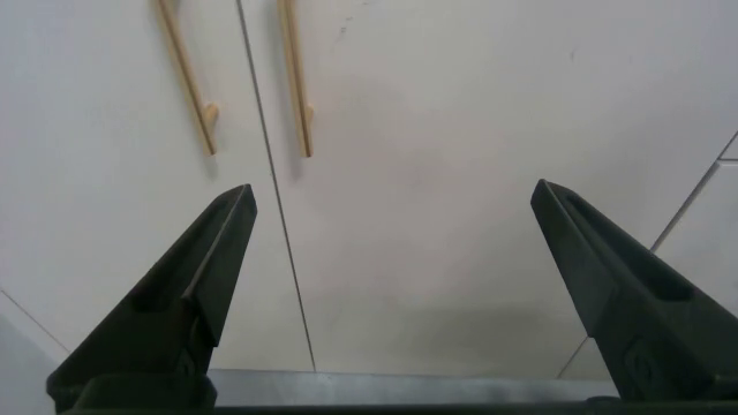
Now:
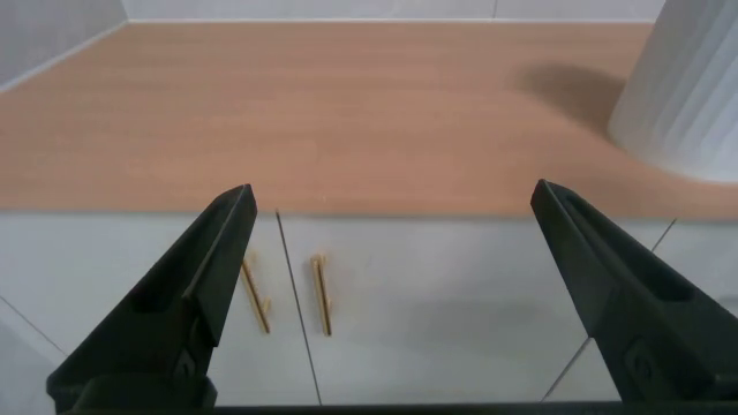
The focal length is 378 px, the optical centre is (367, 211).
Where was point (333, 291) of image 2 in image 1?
[308, 55]
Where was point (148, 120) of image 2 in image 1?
out of view
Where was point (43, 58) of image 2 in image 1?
out of view
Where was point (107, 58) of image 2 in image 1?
out of view
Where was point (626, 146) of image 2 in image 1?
out of view
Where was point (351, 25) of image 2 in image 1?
out of view
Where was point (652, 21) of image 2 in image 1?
out of view
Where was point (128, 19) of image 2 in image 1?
out of view
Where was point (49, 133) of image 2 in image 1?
out of view
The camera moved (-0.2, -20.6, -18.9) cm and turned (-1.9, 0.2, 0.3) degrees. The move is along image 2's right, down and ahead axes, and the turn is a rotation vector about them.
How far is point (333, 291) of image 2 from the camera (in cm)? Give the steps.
Match in image 1: (308, 55)
Lens distortion: small
With the camera's turn undone = (308, 55) rotated by (1.9, -0.2, -0.3) degrees = (305, 40)
Shift in y = 40 - 291 = -251 px
Pixels from centre = 40 - 211 = -171 px
Depth = (focal length × move down - pixels from centre × move ahead) / shift = (378 × (-20.6) - (-171) × (-18.9)) / (-251) = (-7786.8 - 3231.9) / (-251) = -11018.7 / (-251) = 43.9 cm
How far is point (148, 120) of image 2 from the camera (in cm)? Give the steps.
Match in image 1: out of view, so can't triangulate
Depth by eye ≈ 45.0 cm
